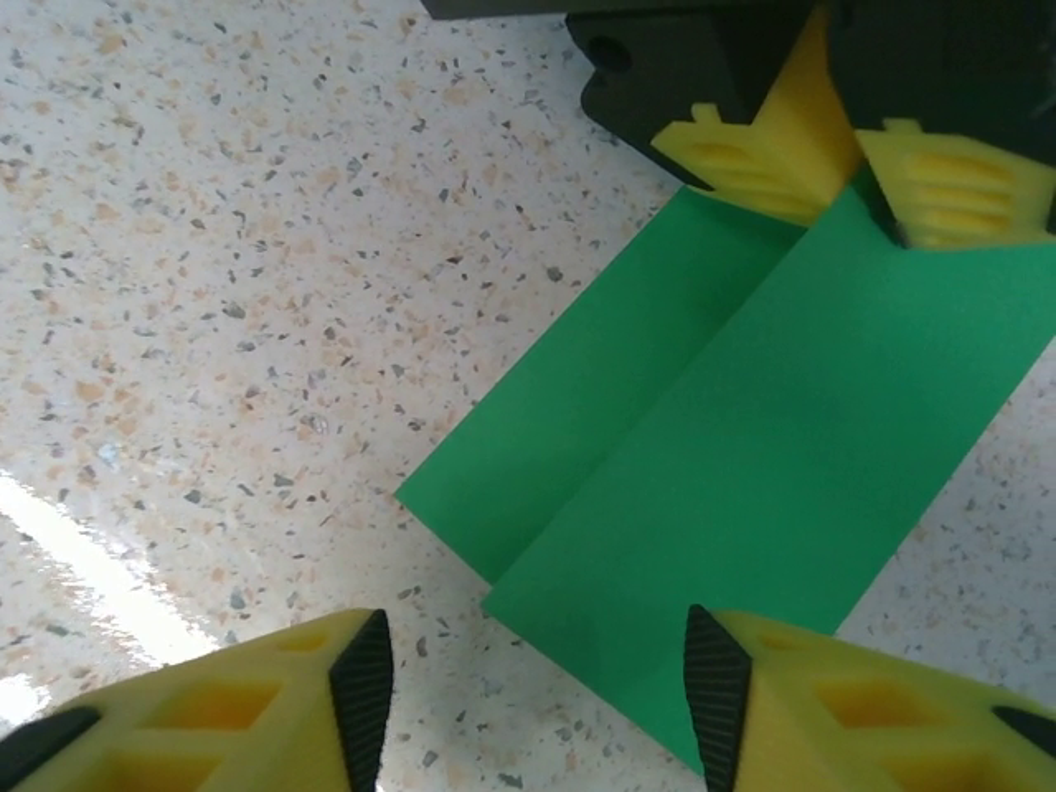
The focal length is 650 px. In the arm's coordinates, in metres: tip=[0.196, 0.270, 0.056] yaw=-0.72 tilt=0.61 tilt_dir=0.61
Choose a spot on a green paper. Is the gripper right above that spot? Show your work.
Green paper: at (525, 449)
Spot straight below the gripper: (525, 623)
Offset right in the picture ≈ 0.005 m
Offset up in the picture ≈ 0.031 m
Picture right, in the arm's axes = (cos(yaw), sin(yaw)) = (cos(-0.72), sin(-0.72)) = (0.752, -0.659)
Picture up, in the arm's axes = (-sin(yaw), cos(yaw)) = (0.659, 0.752)
Move = offset right * picture right + offset up * picture up = 0.005 * (0.752, -0.659) + 0.031 * (0.659, 0.752) = (0.024, 0.020) m
New position = tip + move = (0.196, 0.270) + (0.024, 0.020) = (0.220, 0.290) m
Distance to move = sqrt(0.024^2 + 0.020^2) = 0.031 m
Lined up (within 0.02 m)? 0.031 >= 0.02, so no
